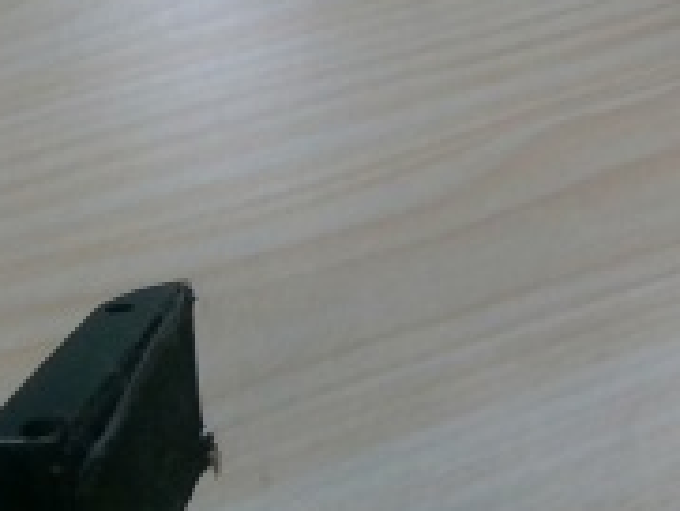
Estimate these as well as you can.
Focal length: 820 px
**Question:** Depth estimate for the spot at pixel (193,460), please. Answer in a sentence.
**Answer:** The camera is 3.9 in from the spot at pixel (193,460).

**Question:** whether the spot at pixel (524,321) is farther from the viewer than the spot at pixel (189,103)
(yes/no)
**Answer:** no

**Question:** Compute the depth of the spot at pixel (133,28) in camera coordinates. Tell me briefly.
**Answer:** Approximately 8.6 in.

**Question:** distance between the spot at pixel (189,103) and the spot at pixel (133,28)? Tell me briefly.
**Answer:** Close to 1.3 in.

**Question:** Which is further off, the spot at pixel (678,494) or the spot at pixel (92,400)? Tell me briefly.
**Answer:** Probably the spot at pixel (678,494).

